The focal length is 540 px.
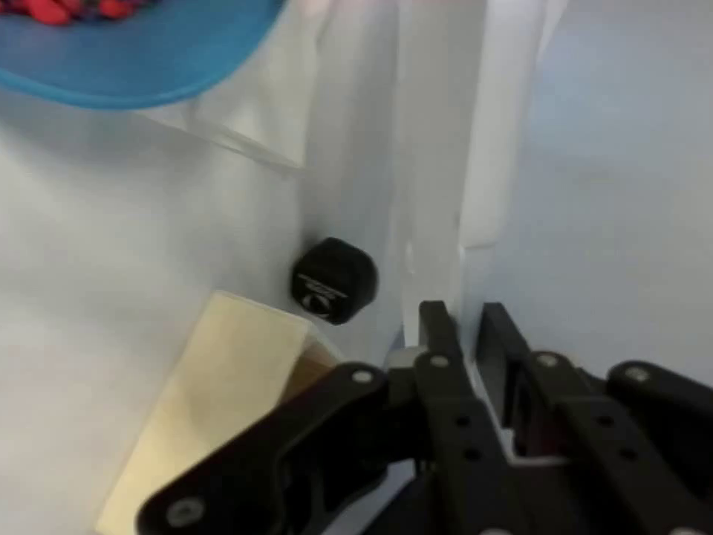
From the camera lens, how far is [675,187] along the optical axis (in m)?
0.735

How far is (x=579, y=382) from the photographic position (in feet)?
0.384

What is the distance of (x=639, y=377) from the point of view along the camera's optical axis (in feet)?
0.384

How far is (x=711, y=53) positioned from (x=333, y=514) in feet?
3.145

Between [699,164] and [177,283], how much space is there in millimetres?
741

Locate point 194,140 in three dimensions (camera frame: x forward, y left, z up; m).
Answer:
(0.258, 0.076, 0.059)

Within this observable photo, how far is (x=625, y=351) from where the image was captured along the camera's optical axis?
653 millimetres

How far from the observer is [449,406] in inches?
4.00

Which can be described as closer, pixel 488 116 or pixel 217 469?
pixel 217 469

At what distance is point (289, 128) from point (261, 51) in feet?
0.173

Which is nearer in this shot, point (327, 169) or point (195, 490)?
point (195, 490)

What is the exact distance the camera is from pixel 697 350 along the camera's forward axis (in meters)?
0.630

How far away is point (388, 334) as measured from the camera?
0.654 metres

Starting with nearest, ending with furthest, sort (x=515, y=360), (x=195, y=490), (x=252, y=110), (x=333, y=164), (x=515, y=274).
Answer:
(x=195, y=490) < (x=515, y=360) < (x=252, y=110) < (x=333, y=164) < (x=515, y=274)

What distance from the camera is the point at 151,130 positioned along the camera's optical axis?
0.761 ft

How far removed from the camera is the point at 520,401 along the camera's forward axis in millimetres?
130

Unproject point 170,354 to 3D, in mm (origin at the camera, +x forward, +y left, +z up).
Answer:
(285, 97, -45)

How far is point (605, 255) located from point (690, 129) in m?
0.231

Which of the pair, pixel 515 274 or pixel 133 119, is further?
pixel 515 274

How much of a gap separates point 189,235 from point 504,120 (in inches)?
7.07

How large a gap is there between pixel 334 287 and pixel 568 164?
585 mm

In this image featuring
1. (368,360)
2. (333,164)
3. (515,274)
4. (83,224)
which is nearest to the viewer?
(83,224)

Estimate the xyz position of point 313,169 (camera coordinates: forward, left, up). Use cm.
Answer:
(36.6, 2.8, 6.5)
